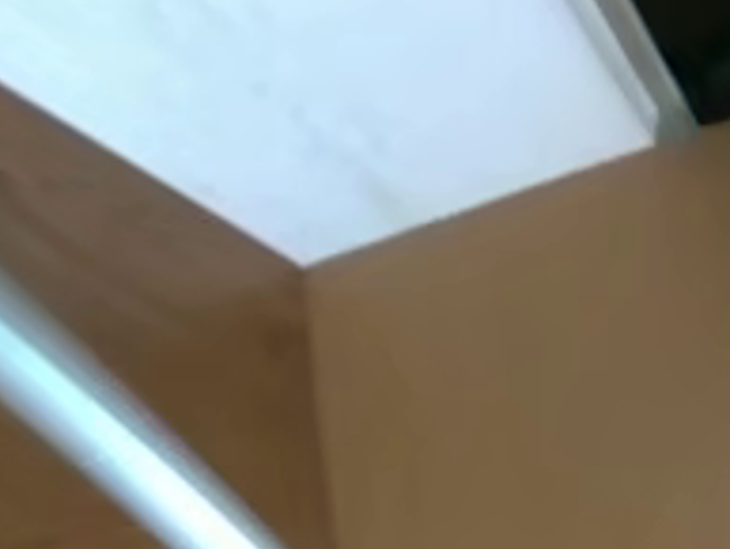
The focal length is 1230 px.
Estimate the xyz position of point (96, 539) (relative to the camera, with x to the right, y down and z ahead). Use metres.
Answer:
(-0.167, 0.169, 0.805)

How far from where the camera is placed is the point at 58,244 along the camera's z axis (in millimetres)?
870

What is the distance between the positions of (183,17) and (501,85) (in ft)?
0.79

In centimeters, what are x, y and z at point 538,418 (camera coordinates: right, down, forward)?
(14.7, 12.1, 102.3)

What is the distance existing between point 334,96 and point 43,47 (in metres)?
0.20

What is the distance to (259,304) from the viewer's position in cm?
109.3

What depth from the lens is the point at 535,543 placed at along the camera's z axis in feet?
3.25

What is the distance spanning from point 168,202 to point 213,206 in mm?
52

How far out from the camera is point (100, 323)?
0.88m

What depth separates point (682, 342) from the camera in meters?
0.98

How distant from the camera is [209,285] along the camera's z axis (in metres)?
1.02

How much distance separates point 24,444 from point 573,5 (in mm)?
459

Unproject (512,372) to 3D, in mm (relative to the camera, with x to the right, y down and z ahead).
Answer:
(128, 84, 1047)

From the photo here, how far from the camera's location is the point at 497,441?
3.393 feet

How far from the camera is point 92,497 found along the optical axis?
32.07 inches

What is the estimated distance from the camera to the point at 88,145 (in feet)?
3.08
